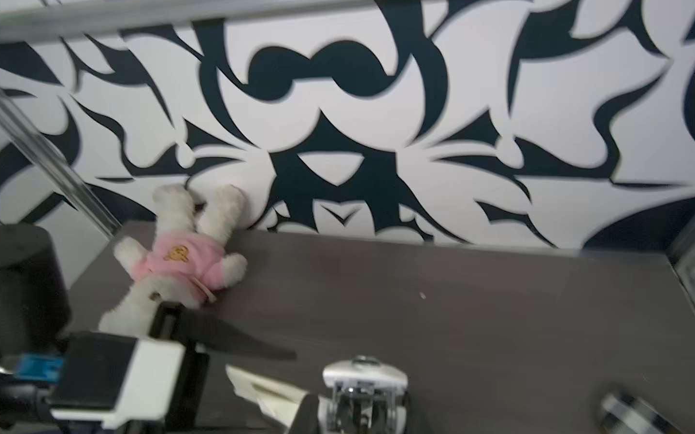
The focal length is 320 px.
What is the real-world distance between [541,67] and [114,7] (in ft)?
1.818

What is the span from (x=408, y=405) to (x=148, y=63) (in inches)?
24.00

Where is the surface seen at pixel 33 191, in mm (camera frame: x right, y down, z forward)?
(-634, -47, 706)

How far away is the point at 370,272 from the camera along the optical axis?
1.951 feet

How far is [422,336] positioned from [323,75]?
39.4 centimetres

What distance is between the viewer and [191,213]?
0.665m

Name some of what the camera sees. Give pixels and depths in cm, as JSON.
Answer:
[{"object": "white stapler", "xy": [361, 377], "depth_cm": 8.1}]

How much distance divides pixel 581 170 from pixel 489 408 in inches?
13.44

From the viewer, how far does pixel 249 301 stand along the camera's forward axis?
23.72 inches

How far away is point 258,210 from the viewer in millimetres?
697

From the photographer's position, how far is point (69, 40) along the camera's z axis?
1.757 ft

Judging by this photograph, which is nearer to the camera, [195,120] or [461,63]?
[461,63]

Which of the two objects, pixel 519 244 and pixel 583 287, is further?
pixel 519 244

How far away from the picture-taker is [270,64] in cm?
48.1

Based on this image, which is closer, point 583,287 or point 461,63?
point 461,63

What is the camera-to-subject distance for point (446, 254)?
588mm

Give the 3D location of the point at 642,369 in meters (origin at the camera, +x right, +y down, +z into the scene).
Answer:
(0.398, 0.192, 0.405)

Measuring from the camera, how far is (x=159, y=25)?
481mm
